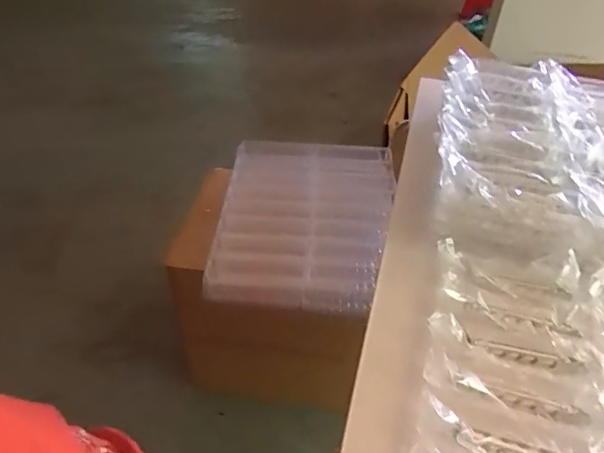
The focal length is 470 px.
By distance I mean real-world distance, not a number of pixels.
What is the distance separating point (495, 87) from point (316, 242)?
1.301ft

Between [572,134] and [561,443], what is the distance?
43.0 centimetres

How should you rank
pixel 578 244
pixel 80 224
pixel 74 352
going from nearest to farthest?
pixel 578 244 → pixel 74 352 → pixel 80 224

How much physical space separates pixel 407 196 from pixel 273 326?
1.778 ft

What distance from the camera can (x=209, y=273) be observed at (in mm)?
754

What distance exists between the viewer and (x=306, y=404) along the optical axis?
1.136 meters

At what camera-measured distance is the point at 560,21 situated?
163.9 cm

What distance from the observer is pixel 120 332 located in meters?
1.331

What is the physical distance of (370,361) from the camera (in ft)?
1.643

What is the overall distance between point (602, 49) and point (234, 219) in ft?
4.921

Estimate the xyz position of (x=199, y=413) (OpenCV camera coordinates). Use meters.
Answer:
(-0.255, 0.465, 1.178)

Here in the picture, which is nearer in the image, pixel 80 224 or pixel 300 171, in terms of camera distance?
pixel 300 171

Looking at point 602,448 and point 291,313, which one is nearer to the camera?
point 602,448

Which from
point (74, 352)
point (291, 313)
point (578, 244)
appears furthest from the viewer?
point (74, 352)

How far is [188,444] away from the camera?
1188 mm

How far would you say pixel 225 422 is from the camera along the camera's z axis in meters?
1.177

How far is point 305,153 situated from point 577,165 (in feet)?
1.782

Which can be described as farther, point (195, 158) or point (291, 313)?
point (195, 158)

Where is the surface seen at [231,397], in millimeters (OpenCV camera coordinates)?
(-174, 420, 1167)

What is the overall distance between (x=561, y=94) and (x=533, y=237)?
1.013 feet

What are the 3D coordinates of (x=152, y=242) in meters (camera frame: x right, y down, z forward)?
(-0.572, 0.063, 1.818)

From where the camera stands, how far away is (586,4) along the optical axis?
5.176 ft

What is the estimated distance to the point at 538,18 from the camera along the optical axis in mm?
1661
